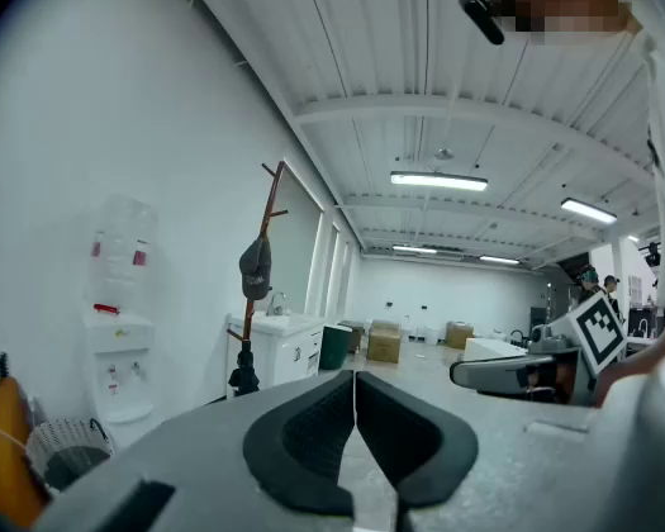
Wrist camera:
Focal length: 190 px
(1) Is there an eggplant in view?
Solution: no
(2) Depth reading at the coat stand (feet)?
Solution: Along the camera's viewing axis, the coat stand is 3.1 ft out.
